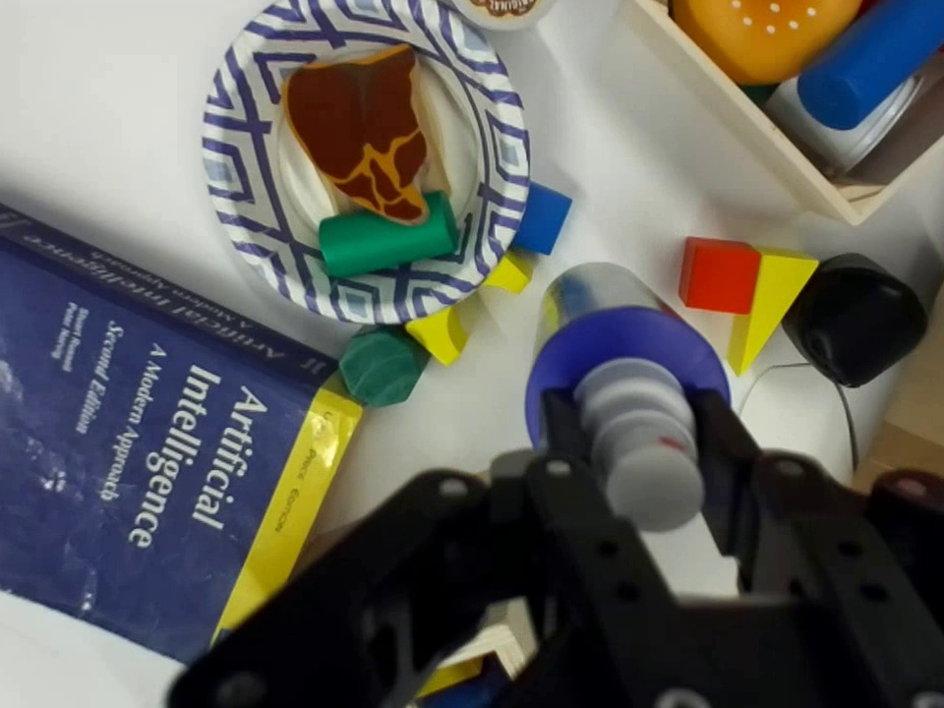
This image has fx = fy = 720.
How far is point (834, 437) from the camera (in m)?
0.38
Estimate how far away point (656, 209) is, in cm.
35.1
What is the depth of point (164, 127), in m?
0.36
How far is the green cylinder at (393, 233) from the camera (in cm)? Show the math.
Physical size ≈ 6.3 cm
Endpoints: (321, 250), (455, 220)
Apparent size = sqrt((455 - 321)^2 + (250 - 220)^2) = 137 px
Depth = focal length * physical size / apparent size = 720 * 6.3 / 137 = 33.1 cm
